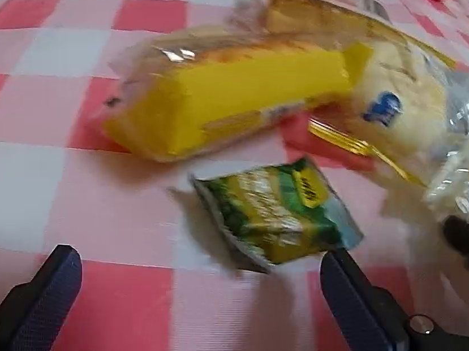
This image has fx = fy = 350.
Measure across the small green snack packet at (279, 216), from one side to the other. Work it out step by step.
True size ≈ 4.1 cm
Opposite edges: (265, 165), (292, 260)
Size in pixels = √((292 - 265)² + (260 - 165)²) = 99 px
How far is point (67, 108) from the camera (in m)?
0.179
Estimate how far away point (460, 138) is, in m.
0.153
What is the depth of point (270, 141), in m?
0.182
